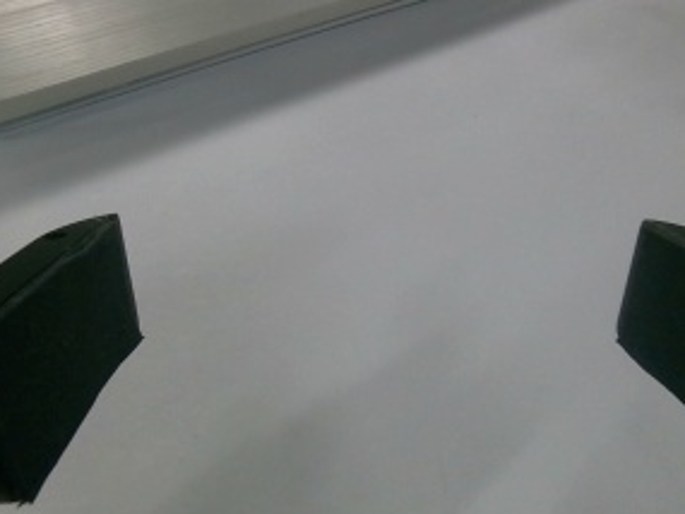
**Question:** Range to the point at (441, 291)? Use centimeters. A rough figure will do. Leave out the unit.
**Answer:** 18

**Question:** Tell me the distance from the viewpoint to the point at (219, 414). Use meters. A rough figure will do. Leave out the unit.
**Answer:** 0.15

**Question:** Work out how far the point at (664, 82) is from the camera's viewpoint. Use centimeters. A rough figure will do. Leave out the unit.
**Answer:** 29

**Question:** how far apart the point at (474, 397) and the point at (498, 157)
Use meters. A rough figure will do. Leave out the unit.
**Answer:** 0.12

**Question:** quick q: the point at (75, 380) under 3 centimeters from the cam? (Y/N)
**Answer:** N

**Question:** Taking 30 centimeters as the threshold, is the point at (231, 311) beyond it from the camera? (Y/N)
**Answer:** N

